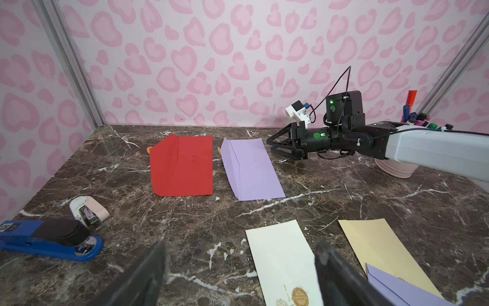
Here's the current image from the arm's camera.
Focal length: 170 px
In a depth map where nearer surfaces are rendered brighter, which of the cream envelope at (280, 256) or the red envelope at (182, 166) would appear darker? Answer in JSON.
Answer:
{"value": "the red envelope"}
Reading the image line by line, starting at the top like a page of text, which of the lilac envelope at (251, 169) or the cream envelope at (280, 256) comes later? Answer in JSON.
Answer:
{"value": "the cream envelope"}
To tow the cream envelope at (280, 256) over to the red envelope at (182, 166), which way should the robot drag it, left or right? Answer in JSON.
Answer:
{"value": "left"}
If someone pokes the right side of the red envelope at (182, 166) from the camera's perspective, does it slide closer or farther with respect to the cream envelope at (280, 256)? Answer in JSON.
Answer:
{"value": "farther"}
